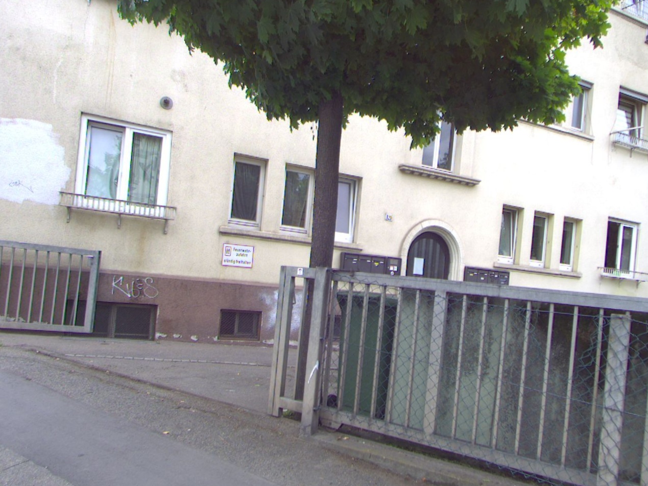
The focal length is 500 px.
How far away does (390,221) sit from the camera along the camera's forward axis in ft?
29.9

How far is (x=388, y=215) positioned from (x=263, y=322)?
9.55 feet

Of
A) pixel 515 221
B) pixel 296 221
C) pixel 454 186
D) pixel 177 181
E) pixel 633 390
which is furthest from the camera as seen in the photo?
pixel 515 221

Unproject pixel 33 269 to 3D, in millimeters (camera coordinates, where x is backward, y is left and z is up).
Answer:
(-6978, 3878, -351)

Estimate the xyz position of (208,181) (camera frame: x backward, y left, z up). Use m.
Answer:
(-7.99, 1.77, 0.90)

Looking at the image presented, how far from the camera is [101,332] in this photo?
24.6 ft

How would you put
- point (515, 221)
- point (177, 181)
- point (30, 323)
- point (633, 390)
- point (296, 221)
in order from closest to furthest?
point (633, 390) → point (30, 323) → point (177, 181) → point (296, 221) → point (515, 221)

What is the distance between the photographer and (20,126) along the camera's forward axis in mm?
7074

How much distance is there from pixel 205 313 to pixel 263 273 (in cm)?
110

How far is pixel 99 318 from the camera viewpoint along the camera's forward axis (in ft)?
24.6

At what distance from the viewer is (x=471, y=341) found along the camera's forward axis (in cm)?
340

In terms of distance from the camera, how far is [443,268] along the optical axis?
9.58 m

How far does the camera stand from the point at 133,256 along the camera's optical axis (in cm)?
754

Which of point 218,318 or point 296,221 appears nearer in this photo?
point 218,318

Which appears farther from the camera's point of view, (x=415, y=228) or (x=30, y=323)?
(x=415, y=228)

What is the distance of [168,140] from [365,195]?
11.0 feet

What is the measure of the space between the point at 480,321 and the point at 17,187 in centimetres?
644

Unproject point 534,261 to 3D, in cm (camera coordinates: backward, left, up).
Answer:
(-1061, -455, -38)

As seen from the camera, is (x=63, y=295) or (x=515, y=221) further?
(x=515, y=221)

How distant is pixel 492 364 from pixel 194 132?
6.06 meters

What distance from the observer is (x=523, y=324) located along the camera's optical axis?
318 cm

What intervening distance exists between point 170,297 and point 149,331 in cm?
60

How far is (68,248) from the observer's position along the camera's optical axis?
7248mm
